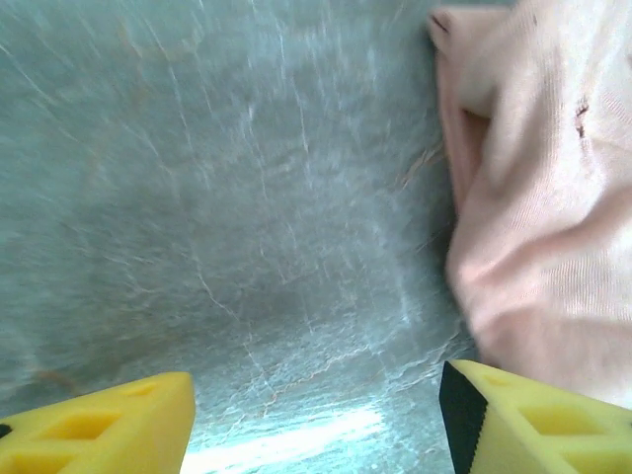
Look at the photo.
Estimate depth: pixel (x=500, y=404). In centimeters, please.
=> About 6.7 cm.
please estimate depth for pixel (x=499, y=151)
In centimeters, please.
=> It's about 12.0 cm away.
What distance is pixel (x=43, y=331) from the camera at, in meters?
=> The depth is 0.098 m.
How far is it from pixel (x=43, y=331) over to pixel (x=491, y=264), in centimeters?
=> Estimated: 12.8 cm.
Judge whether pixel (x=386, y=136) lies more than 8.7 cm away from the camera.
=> Yes
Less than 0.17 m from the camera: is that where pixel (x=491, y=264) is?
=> Yes
